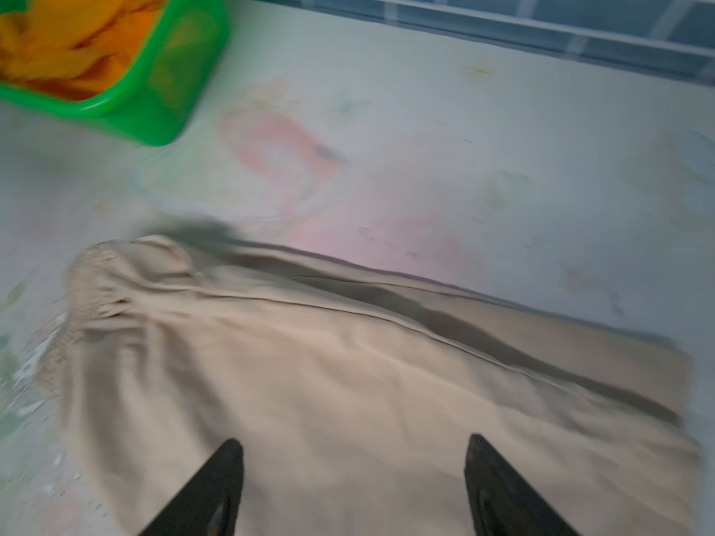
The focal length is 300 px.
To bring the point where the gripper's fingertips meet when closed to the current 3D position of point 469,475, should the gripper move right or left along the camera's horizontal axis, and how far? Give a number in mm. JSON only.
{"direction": "right", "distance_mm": 37}

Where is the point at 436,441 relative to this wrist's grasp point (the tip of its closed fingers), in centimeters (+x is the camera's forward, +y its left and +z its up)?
(15.4, -6.9, -8.0)

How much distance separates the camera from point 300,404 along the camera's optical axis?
26.7 cm

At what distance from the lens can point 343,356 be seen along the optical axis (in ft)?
0.900

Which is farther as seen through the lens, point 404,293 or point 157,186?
point 157,186

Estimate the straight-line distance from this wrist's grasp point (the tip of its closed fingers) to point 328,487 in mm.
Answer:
195

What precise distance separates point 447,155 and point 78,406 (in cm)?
41.5

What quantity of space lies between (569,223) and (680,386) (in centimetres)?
14.3

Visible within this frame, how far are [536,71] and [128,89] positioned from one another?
0.409m

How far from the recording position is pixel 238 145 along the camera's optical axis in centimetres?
35.9

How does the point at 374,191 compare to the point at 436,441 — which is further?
the point at 374,191

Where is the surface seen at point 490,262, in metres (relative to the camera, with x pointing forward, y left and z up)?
(0.284, -0.122, 0.004)

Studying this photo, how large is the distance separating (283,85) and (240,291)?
255mm

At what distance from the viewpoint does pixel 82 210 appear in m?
0.364

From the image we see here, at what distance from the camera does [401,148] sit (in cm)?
33.1

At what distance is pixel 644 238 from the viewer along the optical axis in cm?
27.4

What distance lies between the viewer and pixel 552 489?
0.228 meters

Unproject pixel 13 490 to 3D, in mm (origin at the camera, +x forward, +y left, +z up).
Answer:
(278, 339, -204)

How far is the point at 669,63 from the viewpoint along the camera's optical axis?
325 millimetres

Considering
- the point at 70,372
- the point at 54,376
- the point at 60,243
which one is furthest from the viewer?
the point at 60,243

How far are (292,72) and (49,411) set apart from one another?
1.455 ft

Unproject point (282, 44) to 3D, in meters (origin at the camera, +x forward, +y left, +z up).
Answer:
(0.396, 0.097, 0.269)

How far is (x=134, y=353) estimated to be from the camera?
279 mm

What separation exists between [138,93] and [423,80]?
301mm

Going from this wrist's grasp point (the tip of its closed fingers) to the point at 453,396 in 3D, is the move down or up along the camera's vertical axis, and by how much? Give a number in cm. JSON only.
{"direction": "down", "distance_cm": 4.8}

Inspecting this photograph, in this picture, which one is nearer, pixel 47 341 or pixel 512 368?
pixel 512 368

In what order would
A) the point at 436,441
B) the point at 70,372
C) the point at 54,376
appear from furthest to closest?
the point at 54,376 > the point at 70,372 > the point at 436,441
